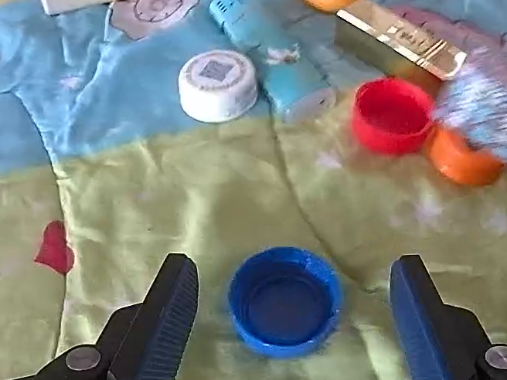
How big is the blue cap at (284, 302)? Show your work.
True size ≈ 3.0 cm
Edge pixels: (229, 302), (341, 302)
Apparent size = 341 − 229 = 112 px
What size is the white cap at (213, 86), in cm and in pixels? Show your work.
True size ≈ 3.0 cm
Edge pixels: (178, 86), (257, 86)
Apparent size = 257 − 178 = 79 px
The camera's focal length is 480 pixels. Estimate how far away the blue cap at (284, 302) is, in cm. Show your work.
Depth = focal length × true size ÷ apparent size = 480 × 3.0 ÷ 112 = 12.9 cm
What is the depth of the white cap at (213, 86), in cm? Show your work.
Depth = focal length × true size ÷ apparent size = 480 × 3.0 ÷ 79 = 18.2 cm
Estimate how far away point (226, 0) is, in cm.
21.6
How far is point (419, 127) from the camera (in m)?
0.18
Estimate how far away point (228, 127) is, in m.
0.18
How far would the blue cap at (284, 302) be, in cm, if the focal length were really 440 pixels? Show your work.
Depth = focal length × true size ÷ apparent size = 440 × 3.0 ÷ 112 = 11.8 cm
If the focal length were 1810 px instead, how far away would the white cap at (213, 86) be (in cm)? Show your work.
Depth = focal length × true size ÷ apparent size = 1810 × 3.0 ÷ 79 = 68.7 cm
